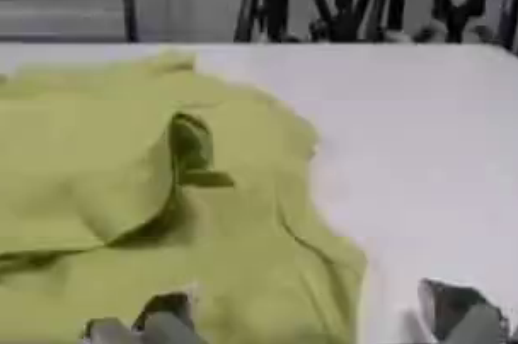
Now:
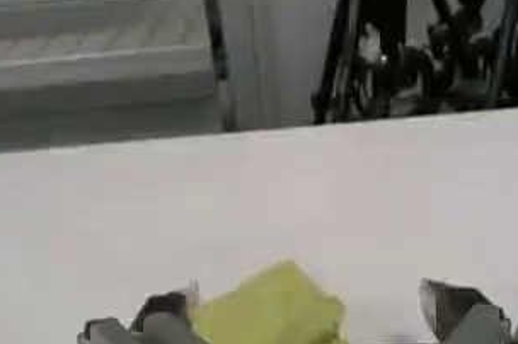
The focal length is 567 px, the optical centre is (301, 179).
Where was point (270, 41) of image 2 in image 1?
[187, 35]
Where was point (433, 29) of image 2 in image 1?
[314, 26]
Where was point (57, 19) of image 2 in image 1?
out of view
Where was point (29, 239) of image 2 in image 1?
out of view
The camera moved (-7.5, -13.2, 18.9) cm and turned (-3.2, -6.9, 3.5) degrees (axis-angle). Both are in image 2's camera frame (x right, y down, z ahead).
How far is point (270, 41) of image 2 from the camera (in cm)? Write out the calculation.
Match in image 1: (187, 35)
Lens distortion: small
Corrected for the turn = (187, 35) rotated by (3.2, 6.9, -3.5) degrees = (246, 9)
Disparity in y = 9 − 41 = -32 px
Pixels from centre = 9 − 179 = -170 px
Depth = (focal length × move down − pixels from centre × move ahead) ÷ disparity = (567 × (-13.2) − (-170) × 18.9) ÷ (-32) = (-7484.4 − (-3213)) ÷ (-32) = -4271.4 ÷ (-32) = 133.5 cm
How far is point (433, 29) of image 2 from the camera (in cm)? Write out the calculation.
Match in image 1: (314, 26)
Lens distortion: small
Corrected for the turn = (314, 26) rotated by (3.2, 6.9, -3.5) degrees = (373, -13)
Disparity in x = 373 − 433 = -60 px
Pixels from centre = 373 − 301 = 72 px
Depth = (focal length × move right − pixels from centre × move ahead) ÷ disparity = (567 × (-7.5) − 72 × 18.9) ÷ (-60) = (-4252.5 − 1360.8) ÷ (-60) = -5613.3 ÷ (-60) = 93.6 cm
